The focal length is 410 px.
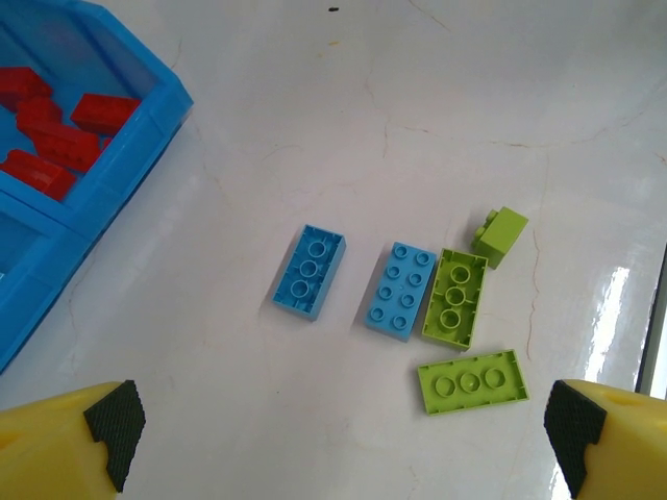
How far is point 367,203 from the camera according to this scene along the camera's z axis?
333 mm

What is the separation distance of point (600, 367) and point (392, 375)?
0.443ft

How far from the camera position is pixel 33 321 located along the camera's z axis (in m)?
0.311

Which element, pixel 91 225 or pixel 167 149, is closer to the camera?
pixel 91 225

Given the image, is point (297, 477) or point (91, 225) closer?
point (297, 477)

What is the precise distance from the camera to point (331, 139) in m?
0.364

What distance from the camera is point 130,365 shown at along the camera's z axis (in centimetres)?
30.9

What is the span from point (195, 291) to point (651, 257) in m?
0.338

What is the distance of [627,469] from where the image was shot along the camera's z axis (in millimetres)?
69

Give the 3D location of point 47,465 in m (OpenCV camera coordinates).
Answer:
(-0.047, 0.035, 0.067)

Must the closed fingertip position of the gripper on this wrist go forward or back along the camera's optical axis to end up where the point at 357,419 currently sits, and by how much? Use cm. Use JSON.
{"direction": "forward", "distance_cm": 17.8}

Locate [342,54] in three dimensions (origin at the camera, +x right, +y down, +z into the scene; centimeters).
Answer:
(0.8, -19.2, 40.3)

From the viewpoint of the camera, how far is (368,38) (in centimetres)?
40.6

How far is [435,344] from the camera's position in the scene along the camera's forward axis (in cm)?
28.3

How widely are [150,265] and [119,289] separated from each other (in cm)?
3.1

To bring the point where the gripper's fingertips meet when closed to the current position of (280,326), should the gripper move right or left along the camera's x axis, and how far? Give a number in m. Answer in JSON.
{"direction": "left", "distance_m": 0.041}

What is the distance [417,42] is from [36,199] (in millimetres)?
352

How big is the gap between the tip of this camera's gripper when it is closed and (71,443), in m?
0.053

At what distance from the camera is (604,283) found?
284 mm

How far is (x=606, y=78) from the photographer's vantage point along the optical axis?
1.143ft

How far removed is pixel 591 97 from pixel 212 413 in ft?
1.290

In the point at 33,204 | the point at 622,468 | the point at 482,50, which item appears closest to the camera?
the point at 622,468

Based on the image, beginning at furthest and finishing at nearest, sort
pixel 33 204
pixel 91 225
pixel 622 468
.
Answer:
pixel 91 225
pixel 33 204
pixel 622 468

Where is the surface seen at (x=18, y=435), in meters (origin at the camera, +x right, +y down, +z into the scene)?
(-0.055, 0.032, 0.071)

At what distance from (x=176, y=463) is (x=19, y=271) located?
176 millimetres

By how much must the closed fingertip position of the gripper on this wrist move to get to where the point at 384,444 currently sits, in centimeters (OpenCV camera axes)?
(3.1, 9.1, 17.0)

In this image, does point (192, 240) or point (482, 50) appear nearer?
point (192, 240)
